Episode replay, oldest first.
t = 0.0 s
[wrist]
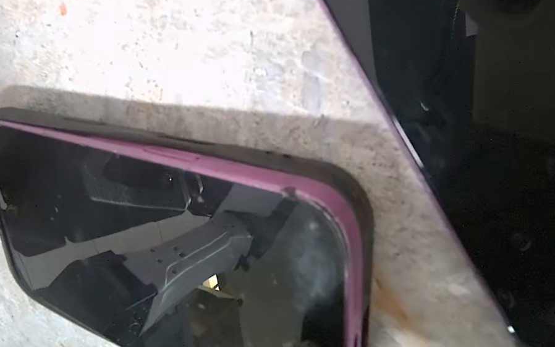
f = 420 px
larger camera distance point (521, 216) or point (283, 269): point (283, 269)
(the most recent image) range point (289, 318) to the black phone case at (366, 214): 3.1 cm
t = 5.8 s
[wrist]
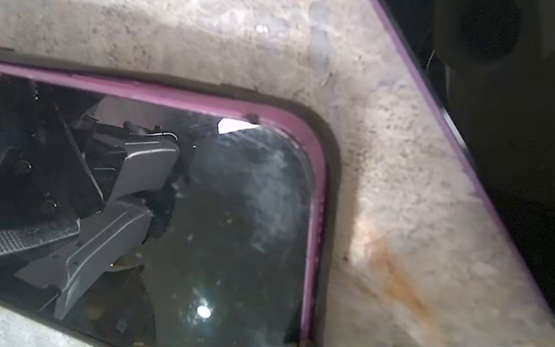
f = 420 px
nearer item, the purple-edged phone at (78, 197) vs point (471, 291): point (471, 291)
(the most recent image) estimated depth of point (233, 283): 10.3 cm
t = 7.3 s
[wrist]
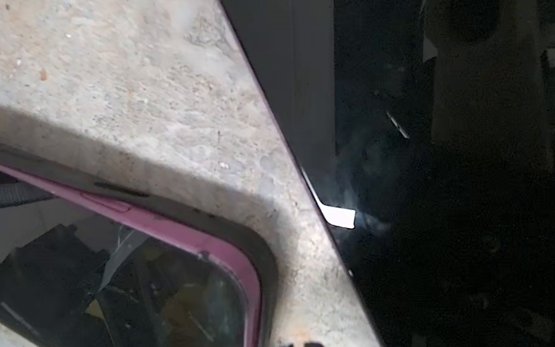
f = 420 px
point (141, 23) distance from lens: 12.0 cm
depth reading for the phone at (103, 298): 14.4 cm
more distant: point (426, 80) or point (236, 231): point (236, 231)
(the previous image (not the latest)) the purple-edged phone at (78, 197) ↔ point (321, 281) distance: 6.6 cm
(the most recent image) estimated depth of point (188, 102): 12.0 cm
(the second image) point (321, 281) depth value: 9.6 cm
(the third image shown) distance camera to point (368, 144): 9.2 cm
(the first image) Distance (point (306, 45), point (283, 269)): 5.0 cm
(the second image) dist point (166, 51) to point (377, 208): 6.4 cm
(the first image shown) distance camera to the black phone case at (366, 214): 9.7 cm
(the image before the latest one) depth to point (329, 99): 8.8 cm
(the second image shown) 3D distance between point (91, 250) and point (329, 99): 7.5 cm
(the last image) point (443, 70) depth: 8.1 cm
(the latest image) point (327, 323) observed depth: 12.0 cm
